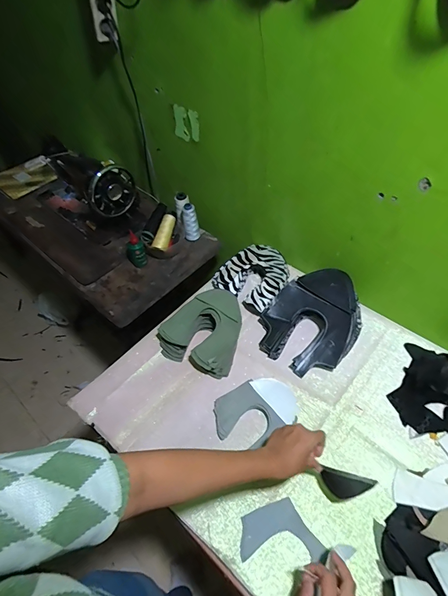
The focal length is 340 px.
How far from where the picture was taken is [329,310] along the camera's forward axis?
756mm

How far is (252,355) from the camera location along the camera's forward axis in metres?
0.771

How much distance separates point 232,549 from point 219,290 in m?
0.487

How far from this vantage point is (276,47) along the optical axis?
622 mm

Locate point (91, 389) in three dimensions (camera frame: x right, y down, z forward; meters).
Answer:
(-0.289, 0.199, 0.748)

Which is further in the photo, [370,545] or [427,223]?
[427,223]

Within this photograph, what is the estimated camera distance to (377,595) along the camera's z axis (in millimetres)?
505

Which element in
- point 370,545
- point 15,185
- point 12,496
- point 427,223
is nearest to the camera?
point 12,496

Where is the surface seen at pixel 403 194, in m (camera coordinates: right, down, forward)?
(0.324, -0.186, 0.618)

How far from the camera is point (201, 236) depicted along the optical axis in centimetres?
103.9

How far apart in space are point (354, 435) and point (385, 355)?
19.6 cm

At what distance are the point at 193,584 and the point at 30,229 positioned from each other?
1267 mm

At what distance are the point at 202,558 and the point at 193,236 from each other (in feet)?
3.484

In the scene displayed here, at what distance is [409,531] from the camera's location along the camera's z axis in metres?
0.539

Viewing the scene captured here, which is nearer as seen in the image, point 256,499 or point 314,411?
point 256,499

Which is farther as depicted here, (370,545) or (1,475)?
(370,545)

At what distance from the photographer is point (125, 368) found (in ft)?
2.547

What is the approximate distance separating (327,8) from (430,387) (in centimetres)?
66.8

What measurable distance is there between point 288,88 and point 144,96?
461 mm

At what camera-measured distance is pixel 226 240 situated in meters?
1.053

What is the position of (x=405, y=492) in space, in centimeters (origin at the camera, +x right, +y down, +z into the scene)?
(31.0, 33.3, 58.5)

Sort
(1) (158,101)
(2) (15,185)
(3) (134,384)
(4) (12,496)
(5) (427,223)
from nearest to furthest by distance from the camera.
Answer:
(4) (12,496) → (5) (427,223) → (3) (134,384) → (1) (158,101) → (2) (15,185)

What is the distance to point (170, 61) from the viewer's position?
0.884 metres
